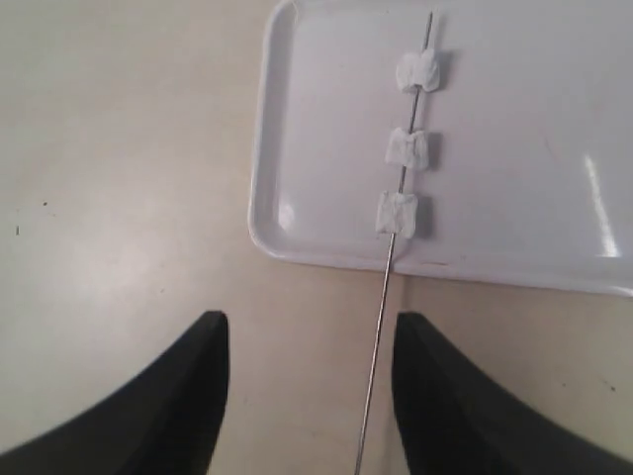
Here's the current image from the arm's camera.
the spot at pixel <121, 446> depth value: 64 mm
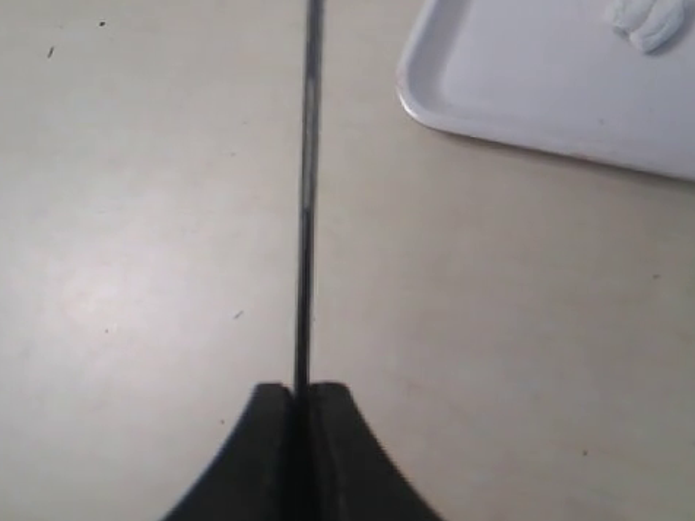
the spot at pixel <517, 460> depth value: 274 mm
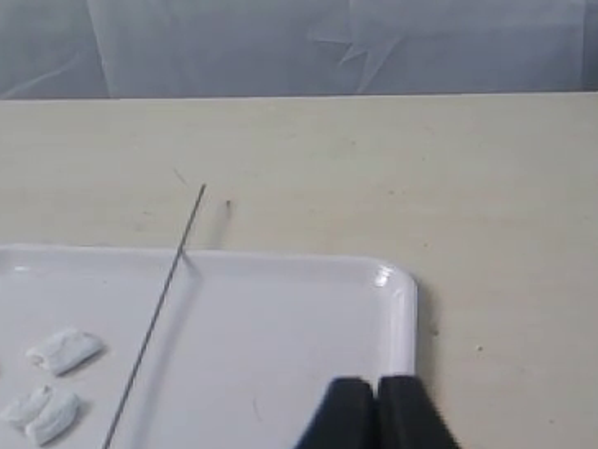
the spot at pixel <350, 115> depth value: 671 mm
